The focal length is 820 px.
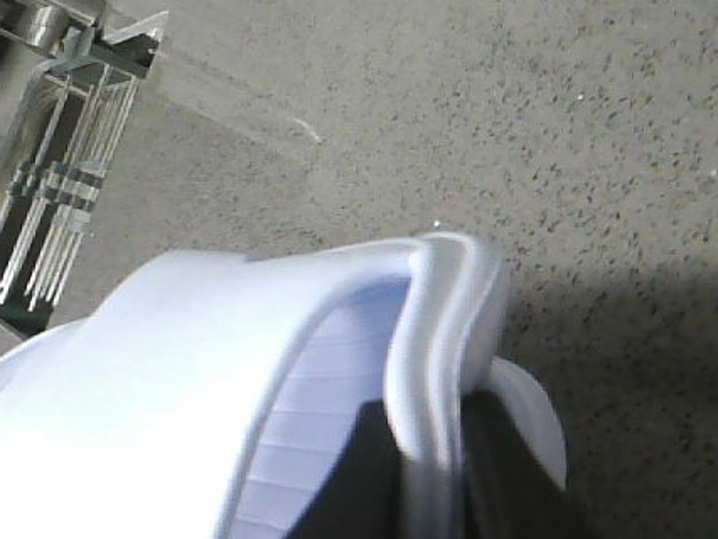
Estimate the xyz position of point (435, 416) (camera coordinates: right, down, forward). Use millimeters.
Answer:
(9, 18, 102)

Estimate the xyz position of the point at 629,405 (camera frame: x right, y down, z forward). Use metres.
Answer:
(0.084, 0.042, 0.252)

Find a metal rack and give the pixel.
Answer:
(53, 174)

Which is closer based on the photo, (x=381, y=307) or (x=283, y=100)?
(x=381, y=307)

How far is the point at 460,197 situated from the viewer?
354 mm

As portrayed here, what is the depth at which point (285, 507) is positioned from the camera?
0.534 ft

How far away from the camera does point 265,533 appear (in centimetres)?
16.0

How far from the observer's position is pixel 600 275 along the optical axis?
27.8cm

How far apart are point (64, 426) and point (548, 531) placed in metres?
0.11

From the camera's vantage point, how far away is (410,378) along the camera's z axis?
0.10m

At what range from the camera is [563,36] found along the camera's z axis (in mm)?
334

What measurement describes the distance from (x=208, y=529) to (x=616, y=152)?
0.709ft

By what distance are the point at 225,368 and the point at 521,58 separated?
25.5cm

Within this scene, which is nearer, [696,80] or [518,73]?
[696,80]

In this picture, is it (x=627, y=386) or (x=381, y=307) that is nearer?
(x=381, y=307)

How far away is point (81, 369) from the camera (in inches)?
6.71

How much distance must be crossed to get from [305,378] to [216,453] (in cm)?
3.7

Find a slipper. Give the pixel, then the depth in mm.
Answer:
[140,445], 144 mm

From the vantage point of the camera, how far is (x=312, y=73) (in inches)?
20.35
